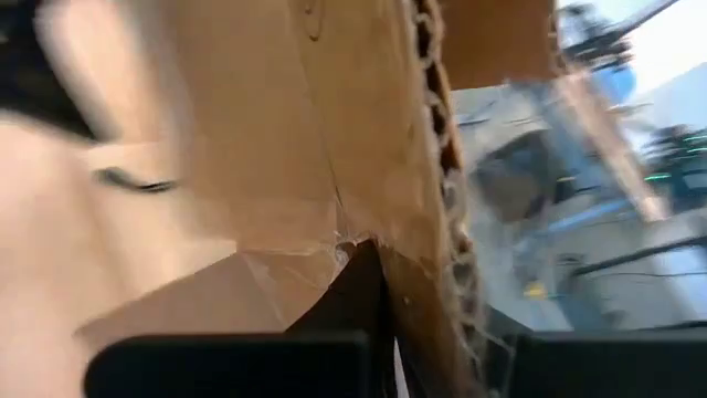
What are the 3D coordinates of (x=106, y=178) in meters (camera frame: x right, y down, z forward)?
(-0.233, -0.020, 0.337)

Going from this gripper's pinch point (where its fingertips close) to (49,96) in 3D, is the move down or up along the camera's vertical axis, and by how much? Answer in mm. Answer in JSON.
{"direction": "up", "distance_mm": 74}

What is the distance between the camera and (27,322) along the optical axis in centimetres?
25.8

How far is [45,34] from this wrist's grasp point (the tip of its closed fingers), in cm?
21.8

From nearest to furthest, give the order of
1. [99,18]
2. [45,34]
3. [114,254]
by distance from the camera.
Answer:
1. [45,34]
2. [114,254]
3. [99,18]

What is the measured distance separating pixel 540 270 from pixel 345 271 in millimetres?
2739

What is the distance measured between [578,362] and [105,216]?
37.8 cm

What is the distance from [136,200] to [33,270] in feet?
0.320

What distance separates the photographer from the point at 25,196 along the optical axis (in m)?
0.293

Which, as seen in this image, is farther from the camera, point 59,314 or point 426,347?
point 59,314

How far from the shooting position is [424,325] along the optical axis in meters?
0.068

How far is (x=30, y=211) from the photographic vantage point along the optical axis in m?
0.290

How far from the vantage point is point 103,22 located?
40.2cm

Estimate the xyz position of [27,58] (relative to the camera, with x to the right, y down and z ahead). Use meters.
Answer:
(-0.167, -0.073, 0.182)

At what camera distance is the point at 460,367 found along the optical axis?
0.053 meters

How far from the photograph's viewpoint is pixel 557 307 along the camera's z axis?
2.358 meters

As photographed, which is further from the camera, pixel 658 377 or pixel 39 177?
pixel 39 177

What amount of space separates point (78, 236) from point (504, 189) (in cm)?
255.4

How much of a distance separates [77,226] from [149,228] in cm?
5.6

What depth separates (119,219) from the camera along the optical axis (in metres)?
0.329

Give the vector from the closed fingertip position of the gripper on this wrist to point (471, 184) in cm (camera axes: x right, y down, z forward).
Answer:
(81.9, -12.8, 239.4)

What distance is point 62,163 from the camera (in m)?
0.320

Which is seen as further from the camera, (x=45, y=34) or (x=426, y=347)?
(x=45, y=34)

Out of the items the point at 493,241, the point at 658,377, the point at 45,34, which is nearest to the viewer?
the point at 658,377

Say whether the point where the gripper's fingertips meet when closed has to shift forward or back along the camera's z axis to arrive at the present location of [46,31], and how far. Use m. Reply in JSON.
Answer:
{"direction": "forward", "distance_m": 0.080}

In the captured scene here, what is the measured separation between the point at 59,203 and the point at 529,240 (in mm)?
2714

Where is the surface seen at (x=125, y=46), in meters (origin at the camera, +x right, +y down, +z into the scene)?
(-0.260, -0.175, 0.407)
